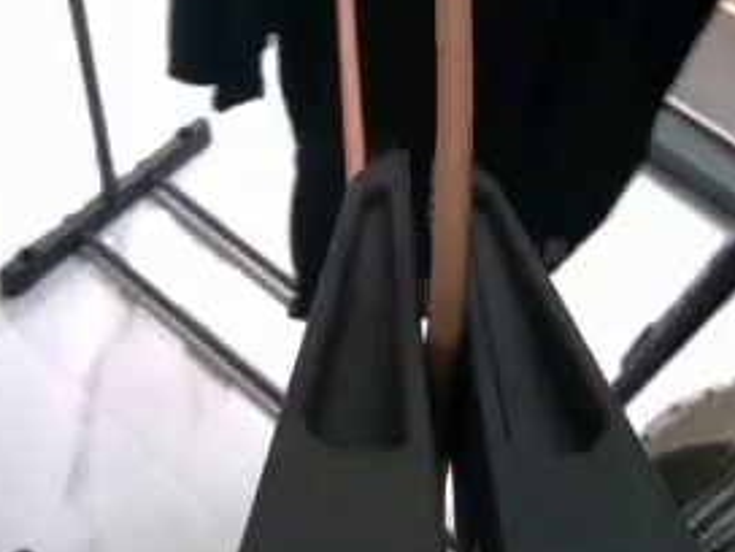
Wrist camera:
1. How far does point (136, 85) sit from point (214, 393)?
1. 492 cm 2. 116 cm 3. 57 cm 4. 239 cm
3. 57 cm
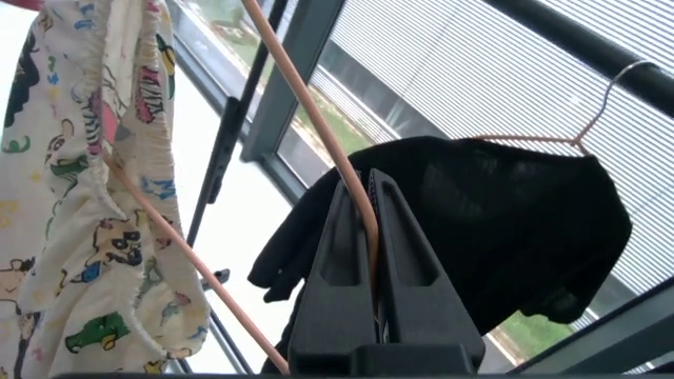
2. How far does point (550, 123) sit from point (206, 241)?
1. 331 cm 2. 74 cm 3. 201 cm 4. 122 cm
4. 122 cm
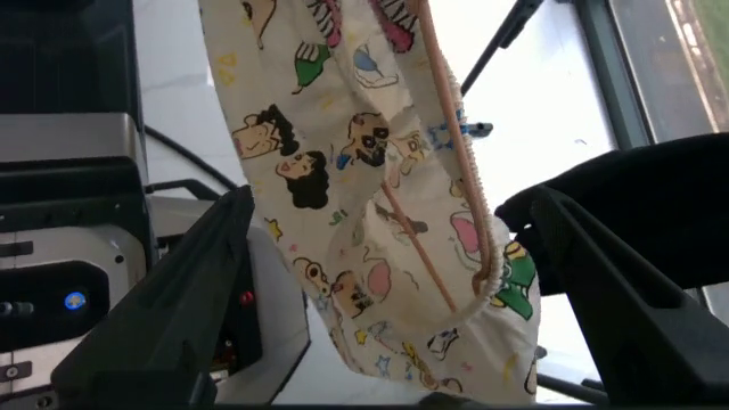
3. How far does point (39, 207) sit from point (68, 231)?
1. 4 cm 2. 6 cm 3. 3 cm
1. 4 cm
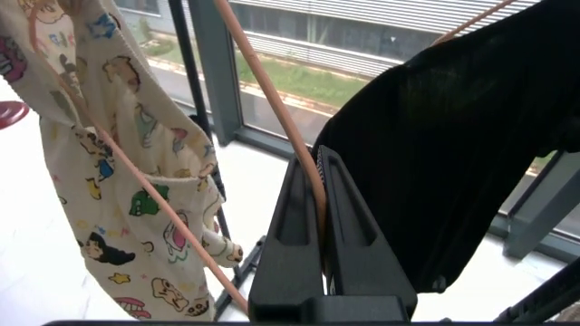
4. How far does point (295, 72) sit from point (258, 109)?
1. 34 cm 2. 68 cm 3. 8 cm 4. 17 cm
1. 34 cm
